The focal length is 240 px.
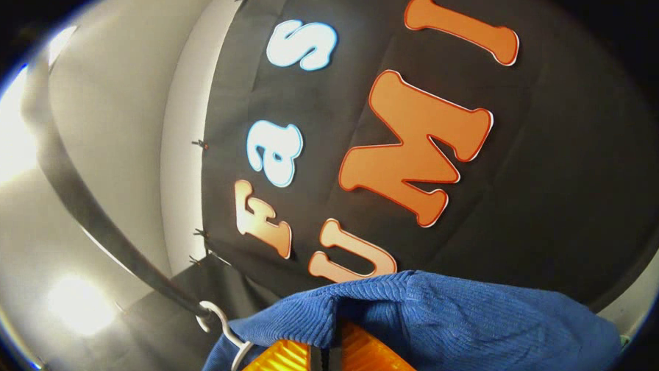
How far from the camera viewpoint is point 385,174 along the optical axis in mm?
638

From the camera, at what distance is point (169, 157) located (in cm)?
107.1

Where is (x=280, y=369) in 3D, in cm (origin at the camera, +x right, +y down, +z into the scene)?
(-2.1, 8.9, 7.0)

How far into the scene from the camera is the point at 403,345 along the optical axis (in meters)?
0.12

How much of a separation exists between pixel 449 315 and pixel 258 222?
0.86 meters

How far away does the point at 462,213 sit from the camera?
0.56 m

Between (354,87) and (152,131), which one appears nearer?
(354,87)

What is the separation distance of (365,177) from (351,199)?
3.74 inches

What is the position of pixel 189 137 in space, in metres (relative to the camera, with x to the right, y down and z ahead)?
(-0.685, -0.295, 0.998)

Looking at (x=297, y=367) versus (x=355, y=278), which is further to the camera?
(x=355, y=278)

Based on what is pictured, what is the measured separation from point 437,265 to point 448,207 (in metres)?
0.22

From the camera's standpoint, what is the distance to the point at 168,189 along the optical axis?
1103mm

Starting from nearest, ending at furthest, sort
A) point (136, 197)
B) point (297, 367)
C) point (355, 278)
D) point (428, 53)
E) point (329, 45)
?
point (297, 367) → point (428, 53) → point (329, 45) → point (355, 278) → point (136, 197)

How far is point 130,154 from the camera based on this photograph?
0.88 meters

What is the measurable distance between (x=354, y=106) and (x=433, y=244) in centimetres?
50.4

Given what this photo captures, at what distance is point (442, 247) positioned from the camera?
0.61 m

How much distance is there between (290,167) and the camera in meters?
0.79

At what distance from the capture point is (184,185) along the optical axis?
1046 mm

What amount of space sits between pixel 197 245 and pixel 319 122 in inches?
37.52

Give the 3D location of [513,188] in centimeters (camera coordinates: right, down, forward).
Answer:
(47.7, -1.1, 47.1)

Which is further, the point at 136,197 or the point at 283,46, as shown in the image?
the point at 136,197

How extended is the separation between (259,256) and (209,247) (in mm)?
323

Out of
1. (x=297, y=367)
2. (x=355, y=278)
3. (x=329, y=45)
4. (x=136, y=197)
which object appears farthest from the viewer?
(x=136, y=197)
